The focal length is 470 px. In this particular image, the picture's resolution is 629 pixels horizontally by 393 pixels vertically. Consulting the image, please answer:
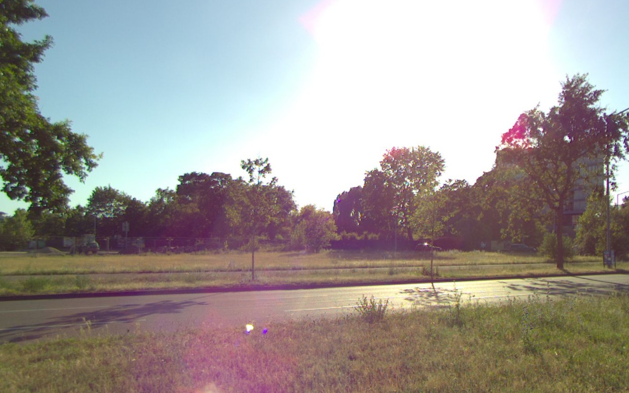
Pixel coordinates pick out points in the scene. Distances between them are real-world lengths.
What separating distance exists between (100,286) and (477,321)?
1247 centimetres

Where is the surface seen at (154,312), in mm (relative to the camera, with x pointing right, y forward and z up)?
(-3540, 10169, -2476)

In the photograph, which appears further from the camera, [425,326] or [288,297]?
[288,297]

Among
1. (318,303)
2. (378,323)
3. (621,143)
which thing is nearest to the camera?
(378,323)

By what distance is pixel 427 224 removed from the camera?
23.2 meters

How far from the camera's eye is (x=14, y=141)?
15.1 m

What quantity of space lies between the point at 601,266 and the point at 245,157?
22843 mm

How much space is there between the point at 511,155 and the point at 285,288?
17.4 m

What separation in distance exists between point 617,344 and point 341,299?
307 inches

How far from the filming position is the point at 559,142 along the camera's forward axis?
27.2 metres

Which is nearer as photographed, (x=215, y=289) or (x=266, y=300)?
(x=266, y=300)

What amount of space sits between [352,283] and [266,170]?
18.3ft

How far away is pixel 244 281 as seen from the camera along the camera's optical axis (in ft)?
55.9

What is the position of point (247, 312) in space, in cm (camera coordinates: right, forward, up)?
(-152, 1032, -251)

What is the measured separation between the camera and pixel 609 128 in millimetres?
25534

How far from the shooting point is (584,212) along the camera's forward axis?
53.5 meters

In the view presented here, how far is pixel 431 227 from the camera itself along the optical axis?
933 inches

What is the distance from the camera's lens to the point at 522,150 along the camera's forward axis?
2682 centimetres

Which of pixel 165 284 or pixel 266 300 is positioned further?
pixel 165 284

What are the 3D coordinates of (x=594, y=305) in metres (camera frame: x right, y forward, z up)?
(5.22, 8.58, -1.96)

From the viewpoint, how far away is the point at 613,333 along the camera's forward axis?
19.9 feet

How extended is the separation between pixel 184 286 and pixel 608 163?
82.9 ft

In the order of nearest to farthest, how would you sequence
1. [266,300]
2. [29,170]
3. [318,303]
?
[318,303] < [266,300] < [29,170]
